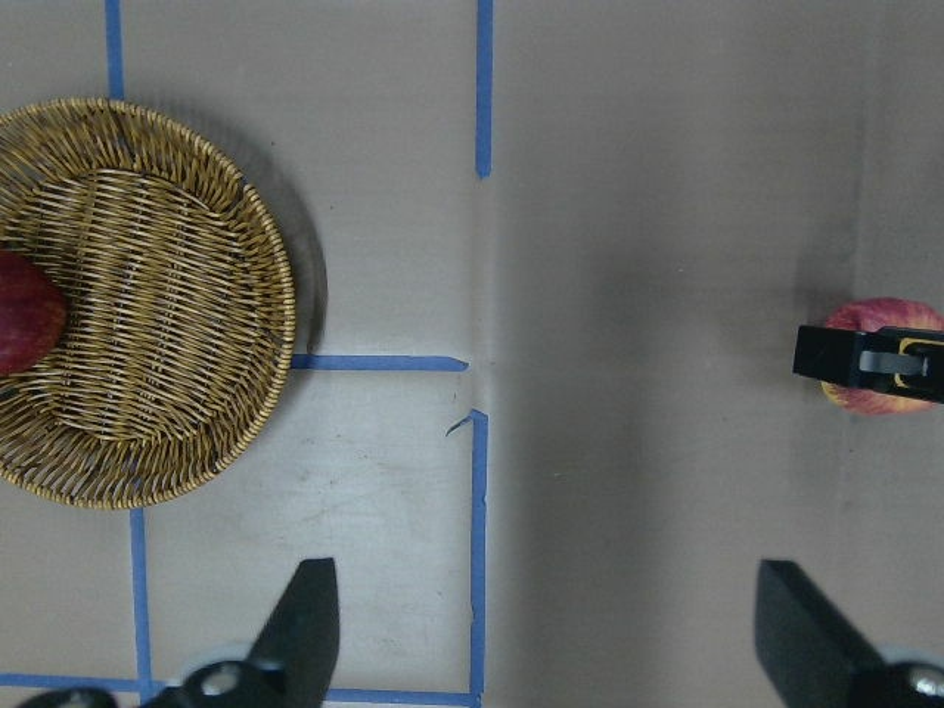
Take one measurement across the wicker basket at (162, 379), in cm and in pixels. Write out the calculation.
Physical size ≈ 24.2 cm
Edges: (147, 109), (147, 503)
Size in pixels = 503 - 109 = 394 px
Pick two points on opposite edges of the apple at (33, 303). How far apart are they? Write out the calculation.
Physical size ≈ 6.0 cm
Edges: (33, 264), (33, 365)
Size in pixels = 365 - 264 = 101 px
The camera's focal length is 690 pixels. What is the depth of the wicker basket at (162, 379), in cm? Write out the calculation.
Depth = focal length × physical size / size in pixels = 690 × 24.2 / 394 = 42.4 cm
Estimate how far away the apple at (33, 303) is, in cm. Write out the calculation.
Depth = focal length × physical size / size in pixels = 690 × 6.0 / 101 = 41.0 cm
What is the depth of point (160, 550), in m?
0.482
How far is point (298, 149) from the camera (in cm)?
43.4
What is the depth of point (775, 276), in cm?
43.8
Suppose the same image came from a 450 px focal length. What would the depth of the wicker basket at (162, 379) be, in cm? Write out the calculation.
Depth = focal length × physical size / size in pixels = 450 × 24.2 / 394 = 27.6 cm
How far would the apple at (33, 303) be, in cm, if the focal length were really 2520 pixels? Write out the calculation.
Depth = focal length × physical size / size in pixels = 2520 × 6.0 / 101 = 149.7 cm
